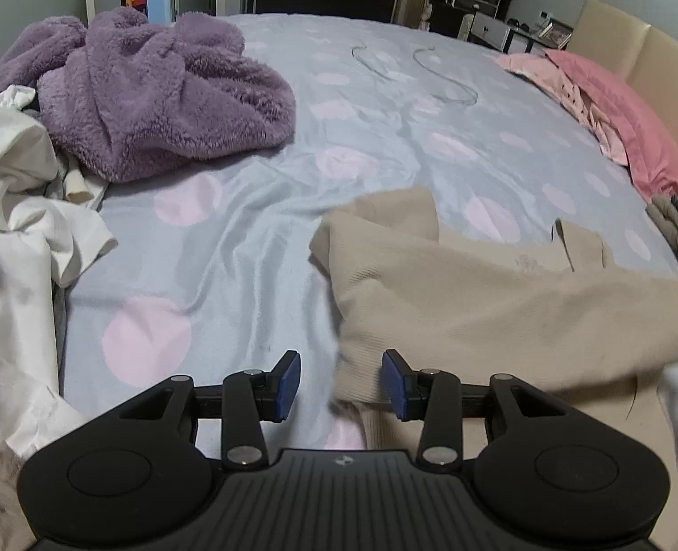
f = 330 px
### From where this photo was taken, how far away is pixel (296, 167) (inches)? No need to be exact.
13 in

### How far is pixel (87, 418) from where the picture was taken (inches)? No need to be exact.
6 in

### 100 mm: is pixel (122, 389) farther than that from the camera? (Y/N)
Y

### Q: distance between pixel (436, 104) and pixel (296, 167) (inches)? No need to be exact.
14 in

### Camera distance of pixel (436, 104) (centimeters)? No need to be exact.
52 cm

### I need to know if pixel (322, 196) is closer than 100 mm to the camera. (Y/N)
N

